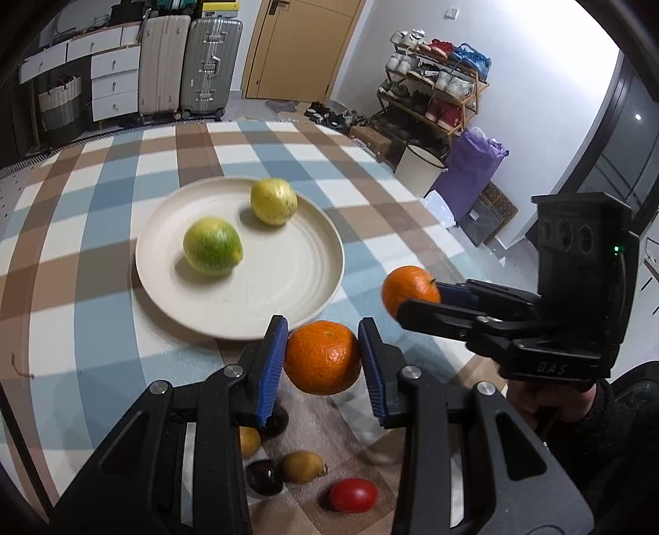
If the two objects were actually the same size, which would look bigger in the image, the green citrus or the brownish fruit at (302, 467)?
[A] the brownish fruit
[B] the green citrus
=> A
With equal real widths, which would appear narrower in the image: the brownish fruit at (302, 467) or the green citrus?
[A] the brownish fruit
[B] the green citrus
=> B
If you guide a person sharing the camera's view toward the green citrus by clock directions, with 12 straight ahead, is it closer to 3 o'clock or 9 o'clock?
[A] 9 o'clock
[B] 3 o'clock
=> A
